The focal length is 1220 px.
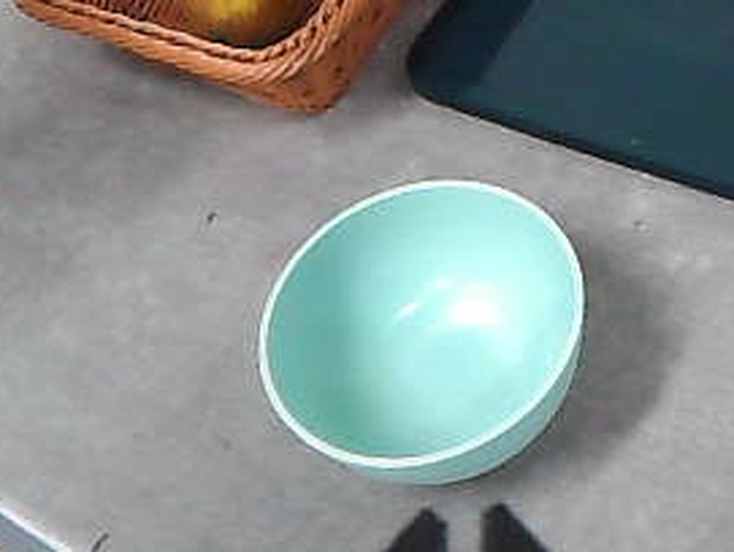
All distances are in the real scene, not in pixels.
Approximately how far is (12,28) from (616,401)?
0.42m

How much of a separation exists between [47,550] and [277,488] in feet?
0.32

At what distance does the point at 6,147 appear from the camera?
2.102 feet

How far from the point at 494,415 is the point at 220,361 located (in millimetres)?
127

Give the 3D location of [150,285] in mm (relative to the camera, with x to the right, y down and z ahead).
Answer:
(-97, 4, 557)

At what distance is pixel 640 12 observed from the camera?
0.56 meters

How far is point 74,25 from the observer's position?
586 mm

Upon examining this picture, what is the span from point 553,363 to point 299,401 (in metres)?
0.10

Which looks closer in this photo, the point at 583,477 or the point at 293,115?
the point at 583,477

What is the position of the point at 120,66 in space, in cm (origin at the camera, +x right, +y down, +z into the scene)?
(-12.9, -11.0, 65.0)

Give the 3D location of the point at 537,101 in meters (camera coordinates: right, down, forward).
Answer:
(0.077, -0.079, 0.545)

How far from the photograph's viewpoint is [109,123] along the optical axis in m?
0.63

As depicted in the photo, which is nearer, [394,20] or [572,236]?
[572,236]

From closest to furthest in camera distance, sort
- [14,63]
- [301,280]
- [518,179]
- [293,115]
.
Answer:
[301,280] → [518,179] → [293,115] → [14,63]

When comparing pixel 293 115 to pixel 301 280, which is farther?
pixel 293 115

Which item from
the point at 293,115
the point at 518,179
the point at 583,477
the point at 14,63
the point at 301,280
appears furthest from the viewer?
the point at 14,63

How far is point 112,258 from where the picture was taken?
574 millimetres

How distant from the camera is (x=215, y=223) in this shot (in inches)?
22.36

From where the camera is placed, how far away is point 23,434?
531 millimetres

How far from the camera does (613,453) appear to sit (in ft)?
1.45

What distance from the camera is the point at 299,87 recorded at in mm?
555

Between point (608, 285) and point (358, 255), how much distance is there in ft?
0.33

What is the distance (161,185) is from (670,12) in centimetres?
25.3
